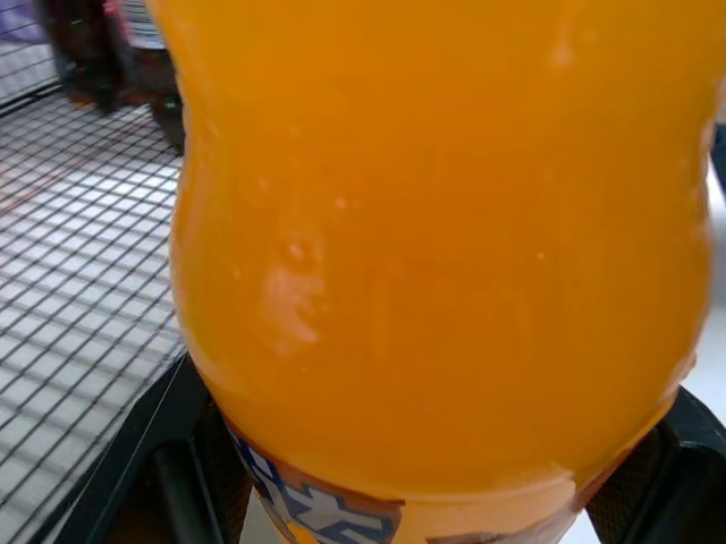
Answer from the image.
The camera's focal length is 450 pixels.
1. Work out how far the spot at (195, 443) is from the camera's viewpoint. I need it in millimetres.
Roughly 62 mm.
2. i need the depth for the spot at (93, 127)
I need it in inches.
Roughly 13.0 in.
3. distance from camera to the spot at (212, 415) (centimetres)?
Roughly 6.6 cm.
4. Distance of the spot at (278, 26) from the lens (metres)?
Roughly 0.046 m.
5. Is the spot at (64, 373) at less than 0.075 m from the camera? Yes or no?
No.
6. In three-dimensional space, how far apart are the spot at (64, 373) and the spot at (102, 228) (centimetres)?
Roughly 9.6 cm.
